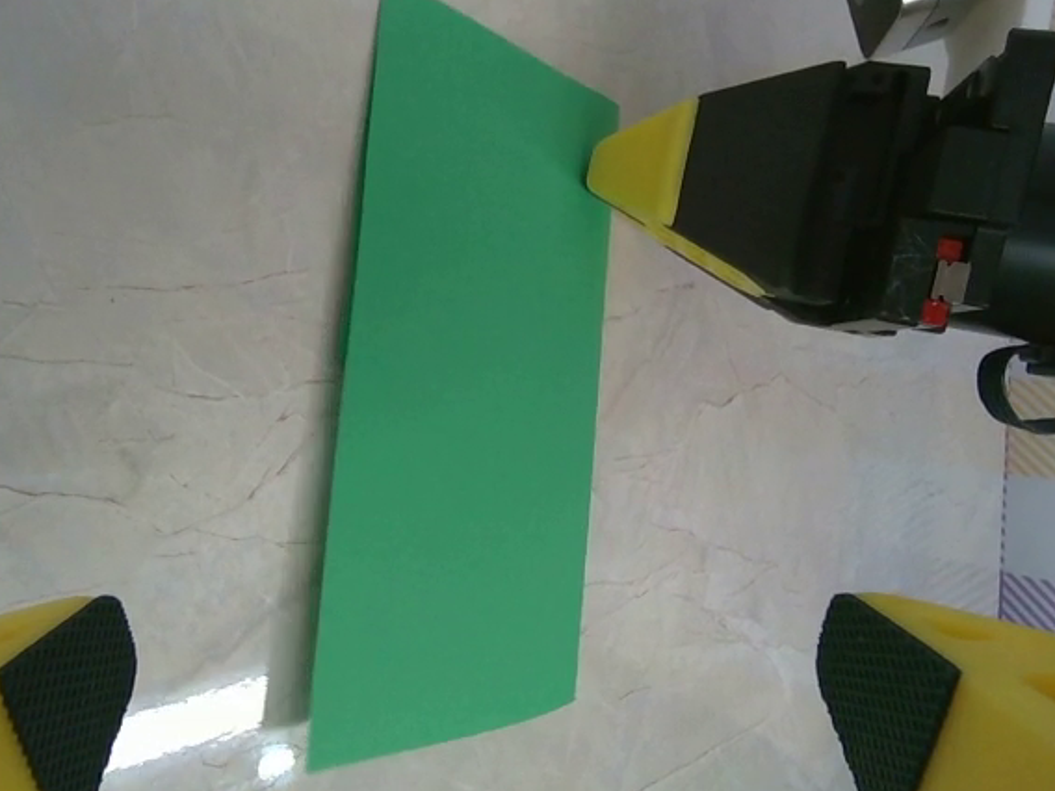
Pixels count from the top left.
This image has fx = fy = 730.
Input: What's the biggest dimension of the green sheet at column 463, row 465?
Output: Around 19.2 centimeters long.
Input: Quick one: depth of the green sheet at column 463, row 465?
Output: The green sheet at column 463, row 465 sits about 19.5 centimeters away.
